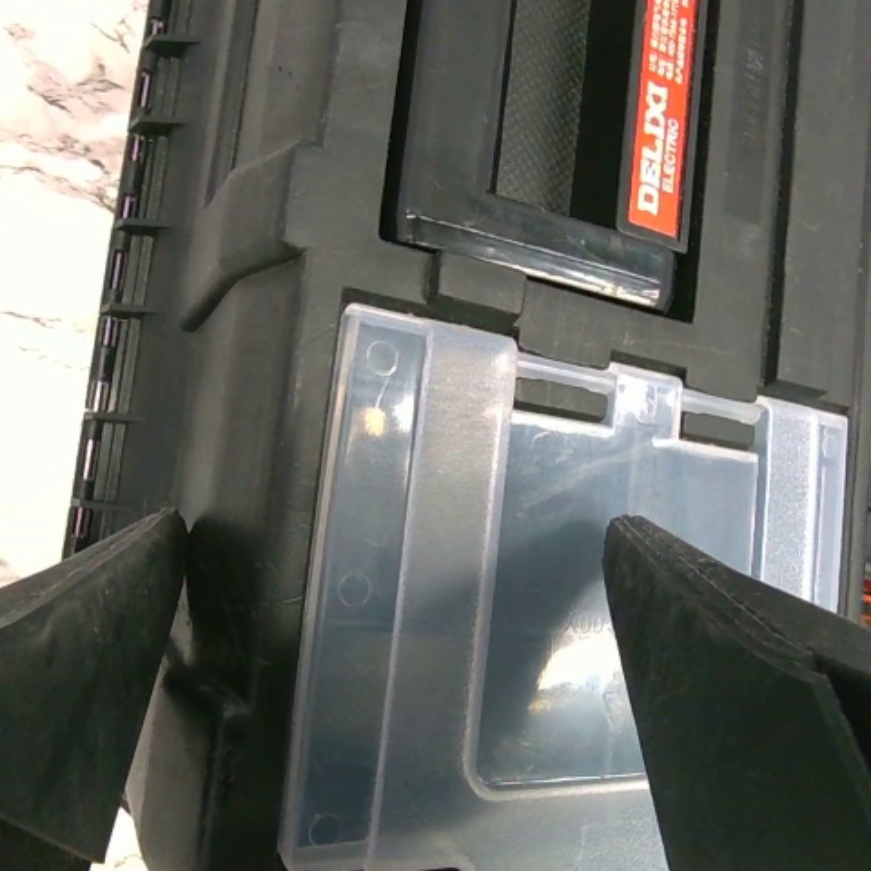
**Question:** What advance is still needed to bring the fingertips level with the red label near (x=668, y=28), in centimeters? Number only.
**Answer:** 10

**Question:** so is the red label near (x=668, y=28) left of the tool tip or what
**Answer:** no

